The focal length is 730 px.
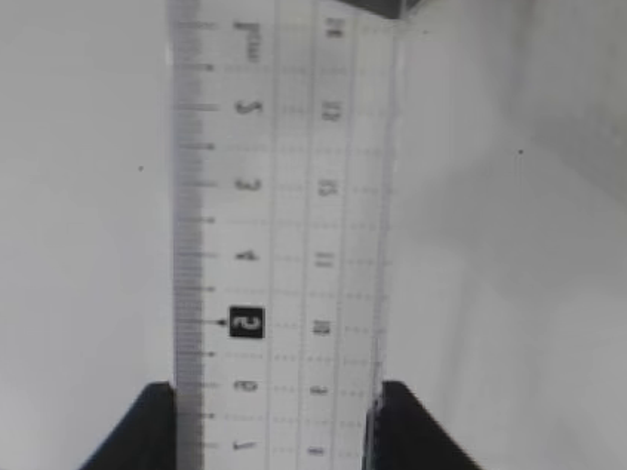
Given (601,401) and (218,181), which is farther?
(601,401)

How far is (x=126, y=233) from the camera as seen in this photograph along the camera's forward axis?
0.236 m

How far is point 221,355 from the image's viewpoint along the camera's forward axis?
4.16 inches

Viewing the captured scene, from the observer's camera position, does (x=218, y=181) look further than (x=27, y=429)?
No

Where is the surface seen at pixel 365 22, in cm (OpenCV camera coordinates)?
(0.7, -2.8, 9.8)

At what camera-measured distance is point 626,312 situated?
0.854ft

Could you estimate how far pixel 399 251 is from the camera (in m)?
0.249

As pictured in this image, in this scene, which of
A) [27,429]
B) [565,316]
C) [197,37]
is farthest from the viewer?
[565,316]

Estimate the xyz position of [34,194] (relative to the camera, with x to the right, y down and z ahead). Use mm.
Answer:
(-90, -13, 231)

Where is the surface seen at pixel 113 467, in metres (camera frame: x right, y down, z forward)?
(-0.024, 0.028, 0.087)

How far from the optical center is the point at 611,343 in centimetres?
25.9

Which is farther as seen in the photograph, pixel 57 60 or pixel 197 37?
pixel 57 60

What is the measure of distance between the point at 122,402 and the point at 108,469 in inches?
6.08

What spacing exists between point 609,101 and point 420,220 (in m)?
0.079

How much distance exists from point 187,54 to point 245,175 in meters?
0.018

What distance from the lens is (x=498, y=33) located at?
0.256 metres

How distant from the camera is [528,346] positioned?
255mm

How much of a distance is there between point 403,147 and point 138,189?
0.090m

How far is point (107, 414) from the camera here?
233 millimetres

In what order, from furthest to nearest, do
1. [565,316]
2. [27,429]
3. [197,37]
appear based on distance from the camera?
[565,316]
[27,429]
[197,37]

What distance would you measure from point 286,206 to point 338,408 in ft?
0.105

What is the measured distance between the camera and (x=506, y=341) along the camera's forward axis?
0.254 meters

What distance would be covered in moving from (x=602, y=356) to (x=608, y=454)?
0.034m
